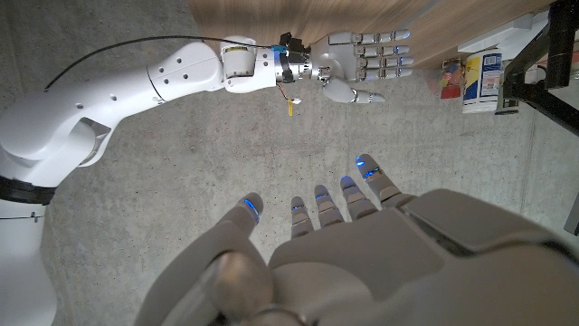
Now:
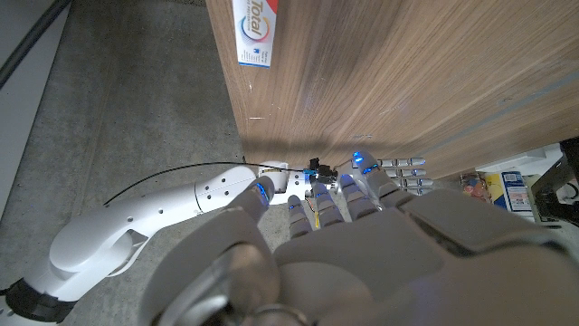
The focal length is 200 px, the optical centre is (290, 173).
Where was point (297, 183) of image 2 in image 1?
[265, 64]
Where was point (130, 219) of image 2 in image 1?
[80, 106]
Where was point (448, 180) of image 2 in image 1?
[429, 69]
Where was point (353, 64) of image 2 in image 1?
out of view
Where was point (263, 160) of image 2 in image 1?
[224, 35]
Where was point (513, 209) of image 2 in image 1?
[482, 95]
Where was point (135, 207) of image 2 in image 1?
[81, 93]
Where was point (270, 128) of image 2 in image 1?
out of view
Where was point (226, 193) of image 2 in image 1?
[185, 76]
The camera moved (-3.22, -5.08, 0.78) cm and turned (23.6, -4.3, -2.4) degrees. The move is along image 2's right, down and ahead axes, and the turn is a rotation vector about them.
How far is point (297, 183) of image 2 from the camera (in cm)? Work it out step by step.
Match in image 1: (265, 64)
Lens distortion: small, but non-square pixels can throw off triangulation
Depth ≈ 53.5 cm
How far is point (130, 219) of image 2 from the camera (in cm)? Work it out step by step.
Match in image 1: (80, 106)
Lens distortion: small, but non-square pixels can throw off triangulation
Depth ≈ 40.7 cm
